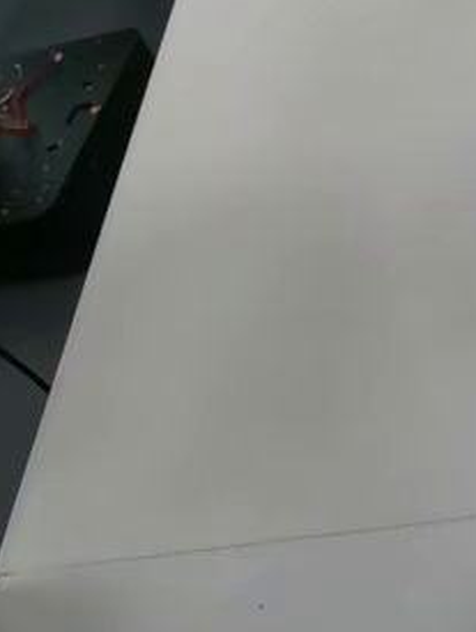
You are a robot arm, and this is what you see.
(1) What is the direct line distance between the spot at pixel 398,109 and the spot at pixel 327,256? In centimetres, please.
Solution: 16.5
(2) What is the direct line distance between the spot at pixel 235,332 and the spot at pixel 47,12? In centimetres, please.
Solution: 256.2
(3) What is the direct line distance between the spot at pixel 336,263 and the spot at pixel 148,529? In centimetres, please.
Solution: 21.9
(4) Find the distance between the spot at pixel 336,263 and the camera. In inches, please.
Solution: 25.4
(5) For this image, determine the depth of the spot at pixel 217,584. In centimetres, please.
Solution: 52.3
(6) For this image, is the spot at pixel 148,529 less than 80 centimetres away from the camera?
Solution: Yes
